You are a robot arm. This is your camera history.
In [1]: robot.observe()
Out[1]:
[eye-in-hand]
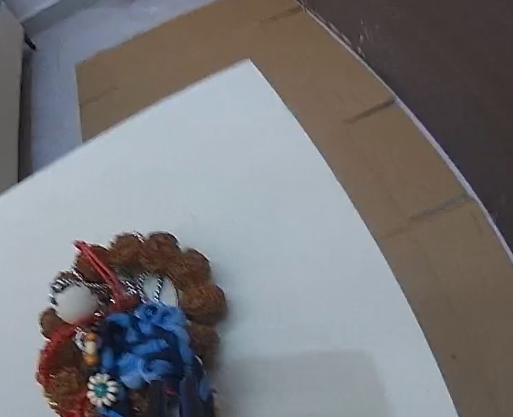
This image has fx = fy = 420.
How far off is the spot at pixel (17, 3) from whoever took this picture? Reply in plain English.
The spot at pixel (17, 3) is at a depth of 135.7 cm.
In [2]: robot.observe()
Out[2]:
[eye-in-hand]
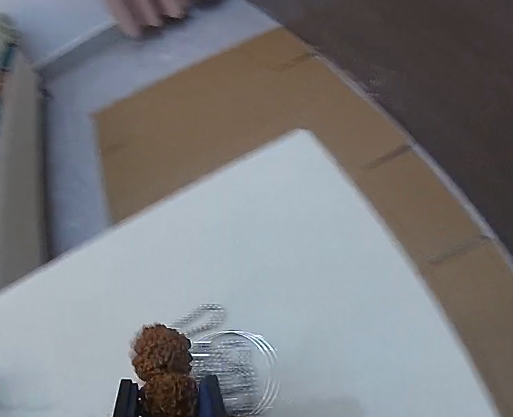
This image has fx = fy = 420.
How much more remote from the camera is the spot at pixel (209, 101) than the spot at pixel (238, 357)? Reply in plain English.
Measured from the camera, the spot at pixel (209, 101) sits behind the spot at pixel (238, 357) by 93.4 cm.
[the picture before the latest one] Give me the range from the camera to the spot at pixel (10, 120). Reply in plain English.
In camera coordinates, the spot at pixel (10, 120) has a depth of 91.2 cm.
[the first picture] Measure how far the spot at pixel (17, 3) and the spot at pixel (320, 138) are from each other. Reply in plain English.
A string stretched from the spot at pixel (17, 3) to the spot at pixel (320, 138) would measure 135.9 cm.
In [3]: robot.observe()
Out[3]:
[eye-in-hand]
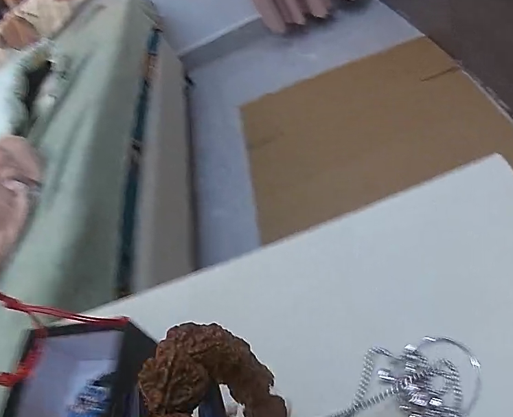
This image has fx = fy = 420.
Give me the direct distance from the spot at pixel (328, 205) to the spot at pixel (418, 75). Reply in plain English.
Measured point to point, the spot at pixel (328, 205) and the spot at pixel (418, 75) are 52.6 cm apart.
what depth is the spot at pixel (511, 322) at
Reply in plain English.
Seen from the camera, the spot at pixel (511, 322) lies at a depth of 20.9 cm.
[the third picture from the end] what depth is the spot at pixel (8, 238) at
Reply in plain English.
Along the camera's viewing axis, the spot at pixel (8, 238) is 24.6 cm out.
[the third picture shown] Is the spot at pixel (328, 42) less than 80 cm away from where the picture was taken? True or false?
False
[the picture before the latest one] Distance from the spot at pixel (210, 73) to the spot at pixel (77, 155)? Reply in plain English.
The estimated distance from the spot at pixel (210, 73) to the spot at pixel (77, 155) is 46.7 cm.
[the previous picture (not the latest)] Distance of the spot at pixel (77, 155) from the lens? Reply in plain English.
The estimated depth of the spot at pixel (77, 155) from the camera is 117.6 cm.
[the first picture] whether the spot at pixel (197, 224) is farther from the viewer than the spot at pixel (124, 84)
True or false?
False
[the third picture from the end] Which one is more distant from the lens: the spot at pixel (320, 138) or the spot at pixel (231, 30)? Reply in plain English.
Depth comparison of the spot at pixel (320, 138) and the spot at pixel (231, 30): the farther is the spot at pixel (231, 30).
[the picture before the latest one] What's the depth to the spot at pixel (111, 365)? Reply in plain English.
Relative to the camera, the spot at pixel (111, 365) sits at a depth of 22.4 cm.
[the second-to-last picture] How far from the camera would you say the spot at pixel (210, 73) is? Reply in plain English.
The z-distance from the camera to the spot at pixel (210, 73) is 123.6 cm.
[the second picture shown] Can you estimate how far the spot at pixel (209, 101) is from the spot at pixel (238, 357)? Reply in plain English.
Measured point to point, the spot at pixel (238, 357) and the spot at pixel (209, 101) are 101.2 cm apart.
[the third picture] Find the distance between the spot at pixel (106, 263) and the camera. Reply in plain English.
The distance between the lens and the spot at pixel (106, 263) is 56.0 cm.
